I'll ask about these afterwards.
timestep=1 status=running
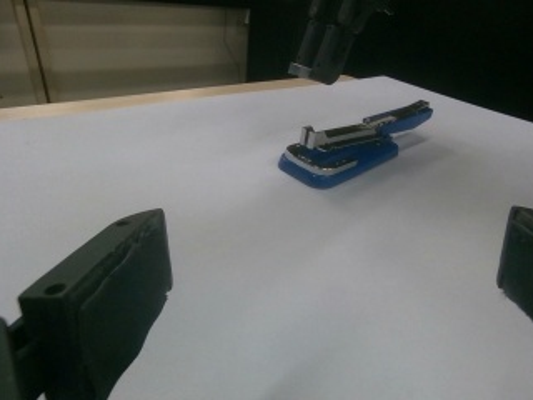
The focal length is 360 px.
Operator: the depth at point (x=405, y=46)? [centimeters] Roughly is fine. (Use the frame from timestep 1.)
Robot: 102 cm
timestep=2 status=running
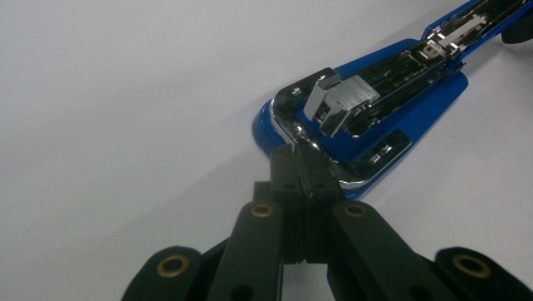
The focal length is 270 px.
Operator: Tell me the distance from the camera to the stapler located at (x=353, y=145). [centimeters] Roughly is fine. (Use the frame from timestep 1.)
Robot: 33 cm
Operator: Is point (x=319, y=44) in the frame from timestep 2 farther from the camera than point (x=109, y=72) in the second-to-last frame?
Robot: nope
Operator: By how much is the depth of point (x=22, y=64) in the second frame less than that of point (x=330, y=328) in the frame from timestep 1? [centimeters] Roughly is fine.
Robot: 6 cm
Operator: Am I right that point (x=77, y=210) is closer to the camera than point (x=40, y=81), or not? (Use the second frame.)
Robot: yep
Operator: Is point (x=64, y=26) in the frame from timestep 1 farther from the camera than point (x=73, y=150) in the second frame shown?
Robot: yep
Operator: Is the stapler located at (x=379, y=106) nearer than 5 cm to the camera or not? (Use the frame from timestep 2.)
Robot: nope
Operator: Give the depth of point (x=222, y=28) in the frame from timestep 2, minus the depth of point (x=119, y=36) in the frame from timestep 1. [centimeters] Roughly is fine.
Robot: -121 cm
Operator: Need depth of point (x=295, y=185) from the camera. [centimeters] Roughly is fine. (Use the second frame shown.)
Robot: 8 cm
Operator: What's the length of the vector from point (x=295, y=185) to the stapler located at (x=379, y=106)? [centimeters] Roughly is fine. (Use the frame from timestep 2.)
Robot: 6 cm
